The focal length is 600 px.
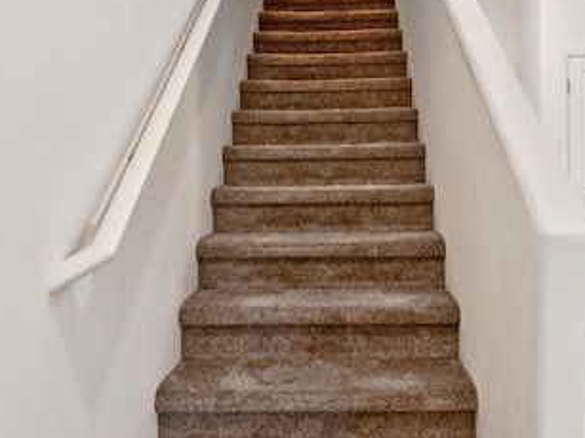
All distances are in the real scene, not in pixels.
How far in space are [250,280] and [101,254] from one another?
1162mm

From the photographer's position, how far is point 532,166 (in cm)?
131

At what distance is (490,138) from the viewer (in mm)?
1563

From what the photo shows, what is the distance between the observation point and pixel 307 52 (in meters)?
3.68

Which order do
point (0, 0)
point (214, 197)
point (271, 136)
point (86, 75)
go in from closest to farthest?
point (0, 0) < point (86, 75) < point (214, 197) < point (271, 136)

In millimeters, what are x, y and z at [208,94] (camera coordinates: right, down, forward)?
(-352, -535, 2580)

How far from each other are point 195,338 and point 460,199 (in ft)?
3.33

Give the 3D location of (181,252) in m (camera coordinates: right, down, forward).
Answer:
(-0.38, 0.11, 2.16)

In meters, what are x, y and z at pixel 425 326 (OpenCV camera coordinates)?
(0.46, 0.36, 2.06)

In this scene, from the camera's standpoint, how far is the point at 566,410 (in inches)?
46.8

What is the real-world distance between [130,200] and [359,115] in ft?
5.96

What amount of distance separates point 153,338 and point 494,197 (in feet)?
3.49

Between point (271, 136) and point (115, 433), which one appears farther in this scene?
point (271, 136)

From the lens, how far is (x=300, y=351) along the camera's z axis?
2099 millimetres

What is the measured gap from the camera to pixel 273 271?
236cm

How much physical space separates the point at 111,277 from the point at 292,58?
7.49ft

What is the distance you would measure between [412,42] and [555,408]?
2384mm

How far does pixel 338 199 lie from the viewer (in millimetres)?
2558

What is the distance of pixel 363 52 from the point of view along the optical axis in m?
3.62

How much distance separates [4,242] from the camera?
3.52 feet

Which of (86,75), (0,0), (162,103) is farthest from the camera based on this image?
(162,103)

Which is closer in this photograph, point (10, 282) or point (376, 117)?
point (10, 282)
